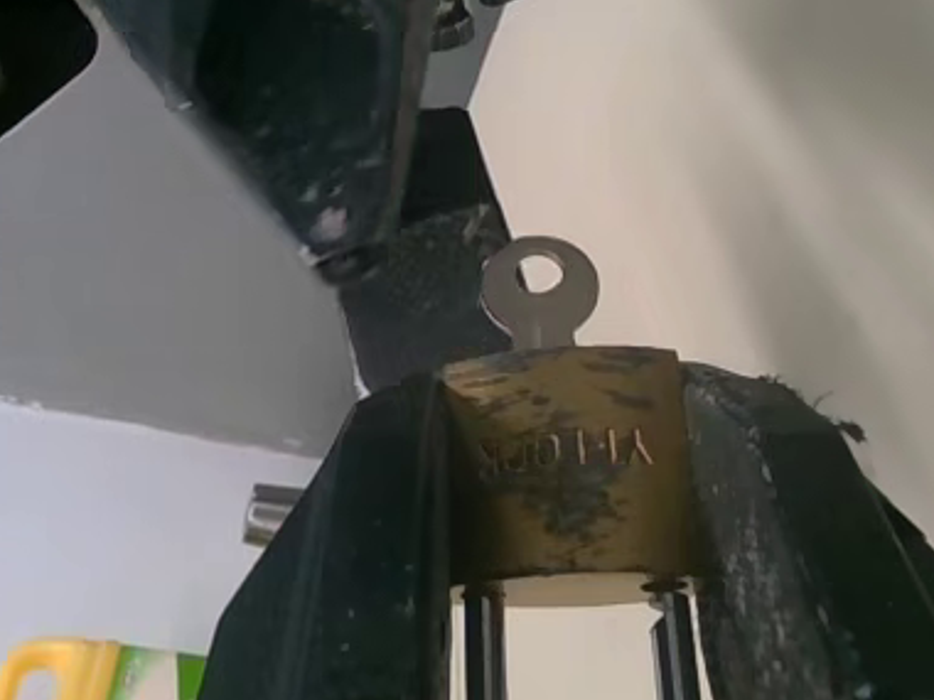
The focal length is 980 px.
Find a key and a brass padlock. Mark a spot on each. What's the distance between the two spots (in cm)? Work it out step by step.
Key: at (539, 298), depth ≈ 10.4 cm
Brass padlock: at (561, 467), depth ≈ 8.8 cm
Difference across the image ≈ 1.6 cm
Depth difference = 10.4 - 8.8 = 1.6 cm
Straight-line distance = √(difference across the image² + depth difference²) = √(1.6² + 1.6²) = 2.3 cm
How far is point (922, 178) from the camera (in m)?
0.177
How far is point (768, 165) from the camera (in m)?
0.234
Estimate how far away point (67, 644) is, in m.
0.601
